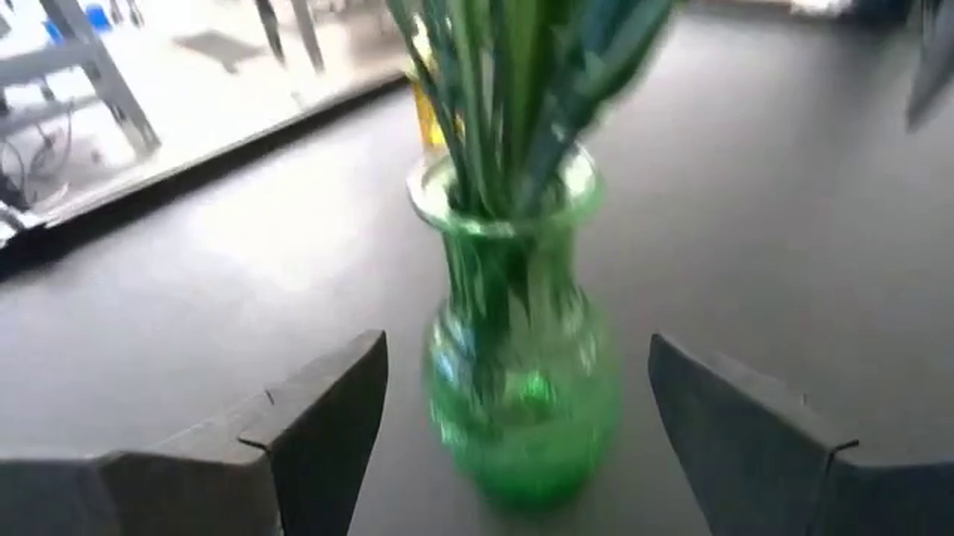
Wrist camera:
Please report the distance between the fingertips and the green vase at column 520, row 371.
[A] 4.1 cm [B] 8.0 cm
A
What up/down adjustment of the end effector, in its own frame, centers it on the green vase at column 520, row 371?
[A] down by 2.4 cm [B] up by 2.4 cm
A
